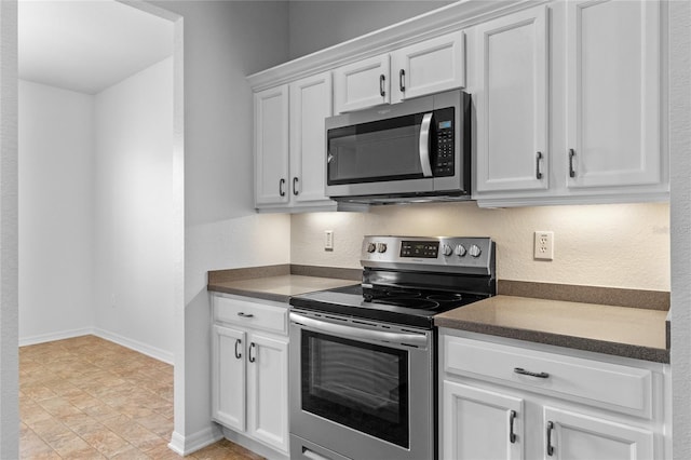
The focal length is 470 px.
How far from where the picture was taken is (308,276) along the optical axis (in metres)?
3.07

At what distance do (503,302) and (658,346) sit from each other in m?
0.72

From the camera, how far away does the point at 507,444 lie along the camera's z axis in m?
1.61

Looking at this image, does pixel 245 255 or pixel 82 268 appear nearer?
pixel 245 255

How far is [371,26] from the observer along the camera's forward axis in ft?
9.15

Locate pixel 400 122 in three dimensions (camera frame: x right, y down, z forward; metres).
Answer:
(0.25, -0.50, 2.18)

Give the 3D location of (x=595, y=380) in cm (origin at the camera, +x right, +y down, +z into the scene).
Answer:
(76, 46, 143)

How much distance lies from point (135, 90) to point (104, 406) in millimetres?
3026

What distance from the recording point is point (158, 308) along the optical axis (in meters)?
4.45

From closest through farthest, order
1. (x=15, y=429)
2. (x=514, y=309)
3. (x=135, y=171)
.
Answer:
1. (x=15, y=429)
2. (x=514, y=309)
3. (x=135, y=171)

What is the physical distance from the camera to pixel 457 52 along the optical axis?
2.05 meters

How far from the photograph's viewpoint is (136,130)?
4.70m

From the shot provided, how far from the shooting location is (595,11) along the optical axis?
5.66ft

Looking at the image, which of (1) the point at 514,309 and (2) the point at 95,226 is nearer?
(1) the point at 514,309

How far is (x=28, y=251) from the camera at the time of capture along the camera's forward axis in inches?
193

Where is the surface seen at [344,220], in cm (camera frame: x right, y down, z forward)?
(0, -6, 293)

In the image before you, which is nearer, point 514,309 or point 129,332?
point 514,309

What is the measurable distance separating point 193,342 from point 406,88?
5.92 feet

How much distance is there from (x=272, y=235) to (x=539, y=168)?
1809 millimetres

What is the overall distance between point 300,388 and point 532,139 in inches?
59.5

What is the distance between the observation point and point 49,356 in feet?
14.7

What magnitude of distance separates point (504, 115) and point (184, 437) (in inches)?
92.9

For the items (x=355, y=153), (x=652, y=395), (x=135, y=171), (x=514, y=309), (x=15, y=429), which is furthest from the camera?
(x=135, y=171)
